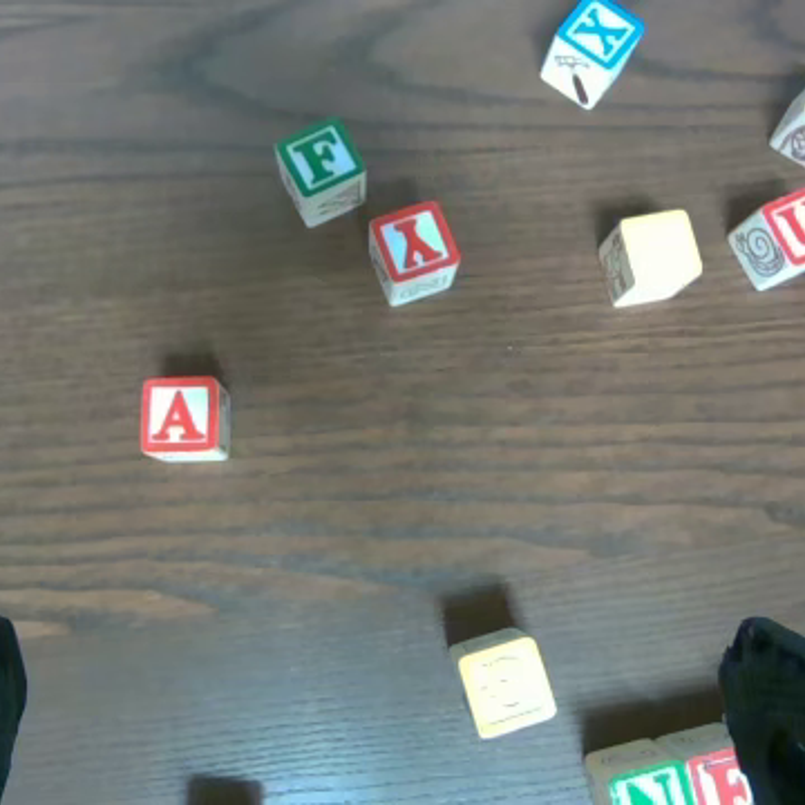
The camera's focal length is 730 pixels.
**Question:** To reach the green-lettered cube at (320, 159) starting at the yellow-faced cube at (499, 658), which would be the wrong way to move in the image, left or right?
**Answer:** right

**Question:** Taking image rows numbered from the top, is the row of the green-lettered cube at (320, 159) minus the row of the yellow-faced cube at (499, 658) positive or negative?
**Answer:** negative

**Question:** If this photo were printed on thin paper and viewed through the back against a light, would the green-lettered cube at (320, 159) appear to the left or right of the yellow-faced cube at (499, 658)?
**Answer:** right

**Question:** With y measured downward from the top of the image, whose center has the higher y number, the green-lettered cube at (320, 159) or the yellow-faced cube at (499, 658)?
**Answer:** the yellow-faced cube

